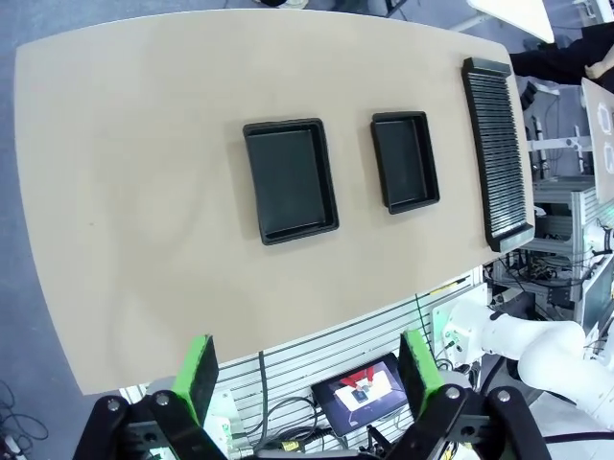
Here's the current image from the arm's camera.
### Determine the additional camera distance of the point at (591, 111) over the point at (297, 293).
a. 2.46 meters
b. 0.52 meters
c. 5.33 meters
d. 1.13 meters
b.

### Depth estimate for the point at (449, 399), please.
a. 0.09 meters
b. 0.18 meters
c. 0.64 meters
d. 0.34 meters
a.

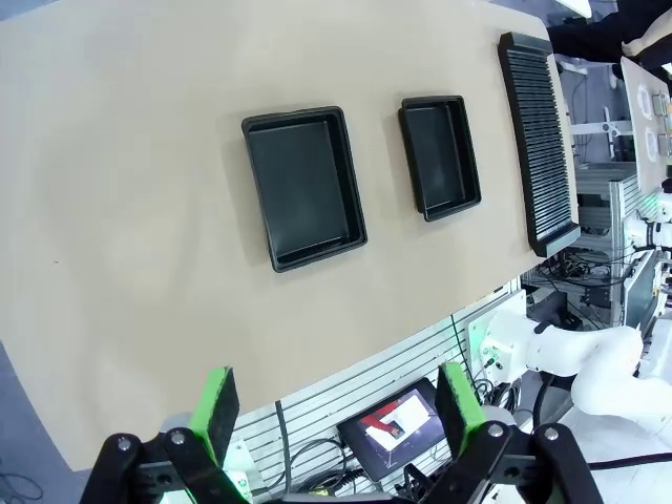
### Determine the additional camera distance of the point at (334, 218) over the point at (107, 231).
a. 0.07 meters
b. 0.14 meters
b.

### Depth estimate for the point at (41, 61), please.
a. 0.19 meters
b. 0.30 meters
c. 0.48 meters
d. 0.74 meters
b.

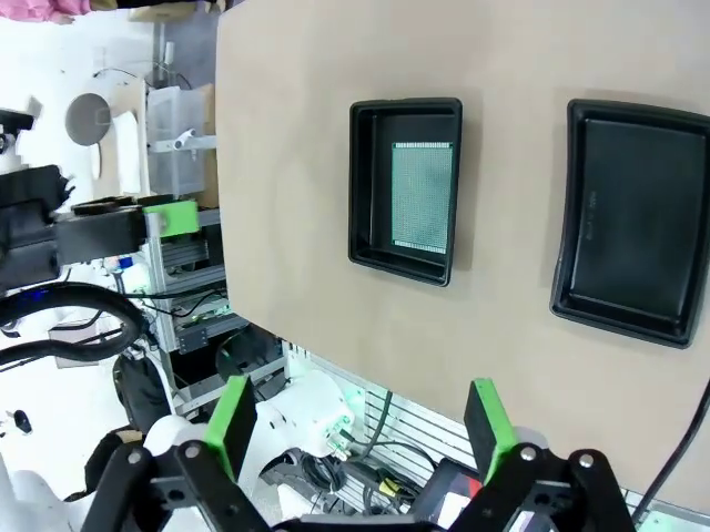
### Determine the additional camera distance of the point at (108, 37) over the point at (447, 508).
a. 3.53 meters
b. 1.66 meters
b.

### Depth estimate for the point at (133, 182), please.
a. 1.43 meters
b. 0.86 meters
a.

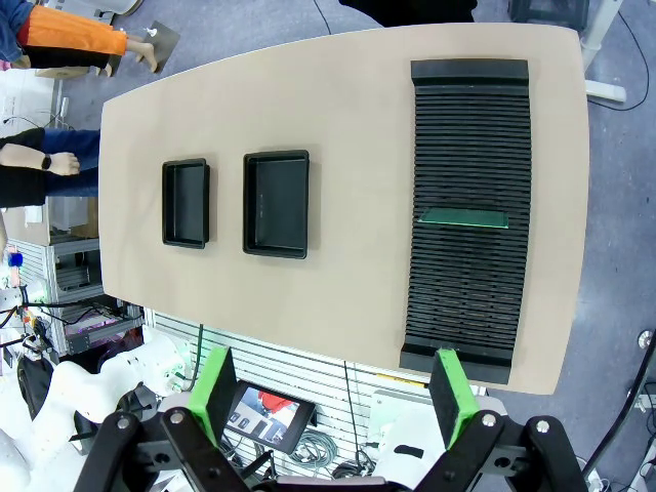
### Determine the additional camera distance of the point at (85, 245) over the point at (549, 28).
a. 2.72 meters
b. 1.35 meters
b.

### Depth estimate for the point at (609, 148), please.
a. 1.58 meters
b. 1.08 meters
b.

